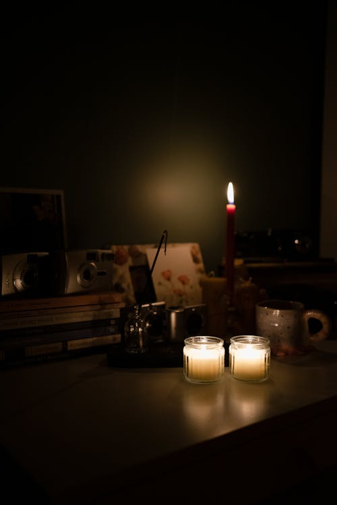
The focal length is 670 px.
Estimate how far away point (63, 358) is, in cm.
103.7
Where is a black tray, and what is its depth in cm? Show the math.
Position in the image: (147, 357)
Endpoints: (107, 359), (182, 355)
Size in pixels = √((182 − 107)² + (359 − 355)²) = 75 px
Real size ≈ 11.3 cm
Depth = focal length × real size / size in pixels = 670 × 11.3 / 75 = 100.9 cm
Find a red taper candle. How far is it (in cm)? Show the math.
Position in the image: (230, 244)
Endpoints: (230, 182), (230, 304)
Size in pixels = 304 − 182 = 122 px
Real size ≈ 20.2 cm
Depth = focal length × real size / size in pixels = 670 × 20.2 / 122 = 110.9 cm
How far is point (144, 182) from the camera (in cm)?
132.1
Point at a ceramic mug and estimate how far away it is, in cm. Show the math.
Position in the image: (290, 326)
Endpoints: (256, 318), (328, 334)
Size in pixels = √((328 − 256)² + (334 − 318)²) = 74 px
Real size ≈ 11.7 cm
Depth = focal length × real size / size in pixels = 670 × 11.7 / 74 = 105.9 cm
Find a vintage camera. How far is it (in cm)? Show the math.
Position in the image: (79, 271)
Endpoints: (44, 275), (112, 268)
Size in pixels = √((112 − 44)² + (275 − 268)²) = 68 px
Real size ≈ 10.8 cm
Depth = focal length × real size / size in pixels = 670 × 10.8 / 68 = 106.4 cm
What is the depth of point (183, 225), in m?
1.389
